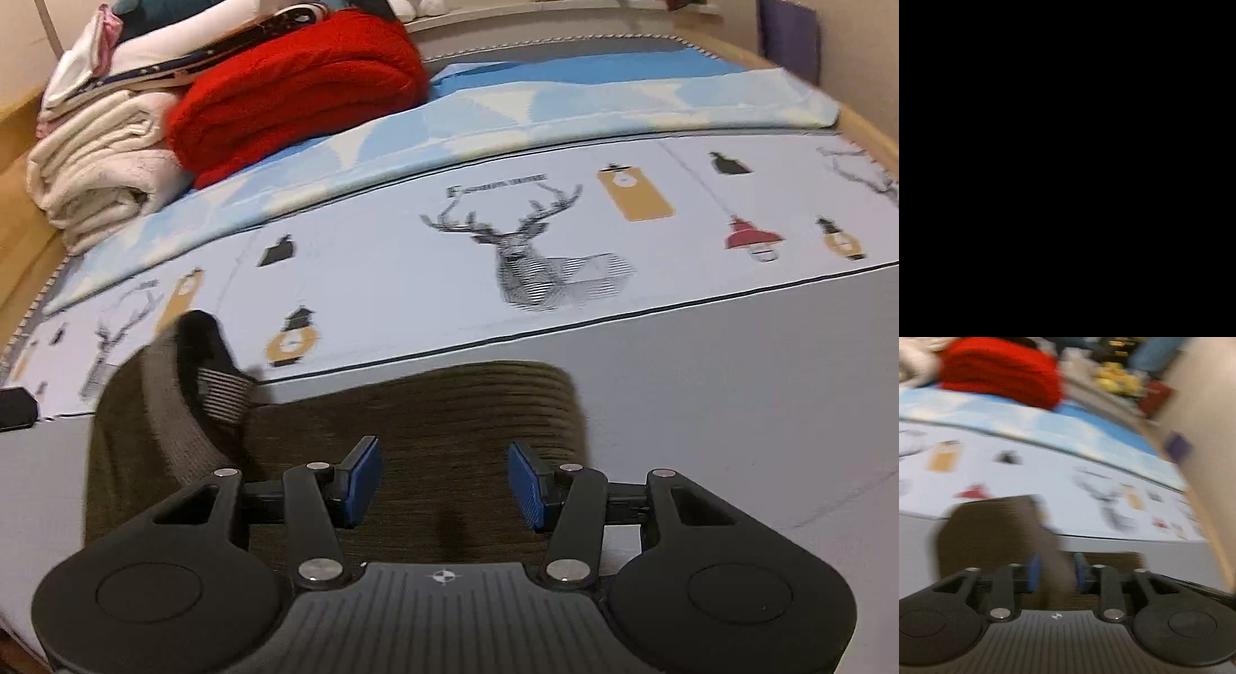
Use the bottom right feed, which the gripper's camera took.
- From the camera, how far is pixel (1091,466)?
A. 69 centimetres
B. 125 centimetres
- A. 69 centimetres
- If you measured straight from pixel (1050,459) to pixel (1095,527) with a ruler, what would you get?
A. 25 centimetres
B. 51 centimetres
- A. 25 centimetres
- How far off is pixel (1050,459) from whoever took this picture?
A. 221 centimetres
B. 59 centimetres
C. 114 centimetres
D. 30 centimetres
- B. 59 centimetres
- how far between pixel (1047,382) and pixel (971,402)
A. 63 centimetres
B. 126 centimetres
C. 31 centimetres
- C. 31 centimetres
